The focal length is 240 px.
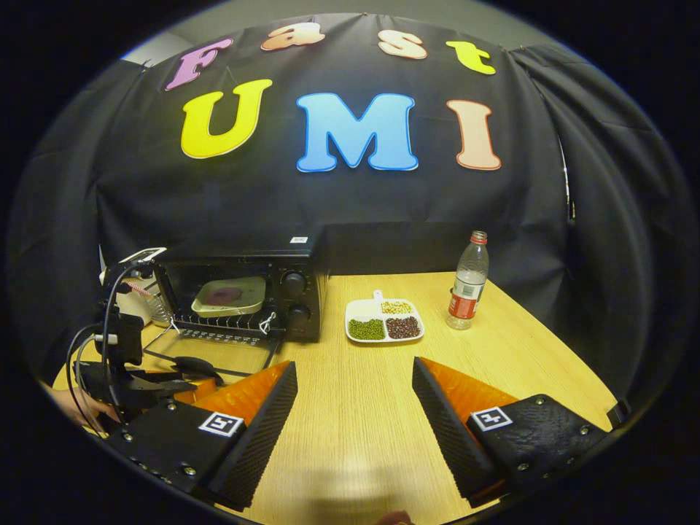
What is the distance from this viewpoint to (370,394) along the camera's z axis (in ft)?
0.916

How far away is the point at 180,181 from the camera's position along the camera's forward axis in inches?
22.21

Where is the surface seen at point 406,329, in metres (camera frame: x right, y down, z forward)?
(0.108, 0.145, 0.420)

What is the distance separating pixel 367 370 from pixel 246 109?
2.664ft

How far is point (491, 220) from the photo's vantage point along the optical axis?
634 mm

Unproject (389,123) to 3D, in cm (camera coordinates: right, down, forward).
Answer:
(11.2, -44.8, 54.9)

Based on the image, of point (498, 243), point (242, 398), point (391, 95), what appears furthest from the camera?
point (498, 243)

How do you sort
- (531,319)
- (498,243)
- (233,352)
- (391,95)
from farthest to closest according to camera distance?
(498,243), (391,95), (531,319), (233,352)

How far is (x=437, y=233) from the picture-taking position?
64.9cm

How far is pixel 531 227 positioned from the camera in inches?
24.19

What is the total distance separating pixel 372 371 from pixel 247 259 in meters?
0.279

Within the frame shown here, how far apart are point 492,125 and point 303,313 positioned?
838 mm

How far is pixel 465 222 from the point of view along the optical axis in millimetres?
637

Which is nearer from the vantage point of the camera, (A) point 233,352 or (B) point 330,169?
(A) point 233,352

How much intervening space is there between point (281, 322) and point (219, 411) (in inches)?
12.74

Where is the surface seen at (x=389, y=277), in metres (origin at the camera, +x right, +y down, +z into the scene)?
(0.118, 0.050, 0.685)

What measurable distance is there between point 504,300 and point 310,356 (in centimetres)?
51.1

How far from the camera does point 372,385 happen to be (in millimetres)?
298

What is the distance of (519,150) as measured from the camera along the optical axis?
1.810 ft

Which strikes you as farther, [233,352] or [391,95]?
[391,95]

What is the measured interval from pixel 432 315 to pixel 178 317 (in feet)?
1.791

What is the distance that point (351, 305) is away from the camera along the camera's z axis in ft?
1.680

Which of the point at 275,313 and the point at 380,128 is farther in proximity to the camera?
the point at 380,128
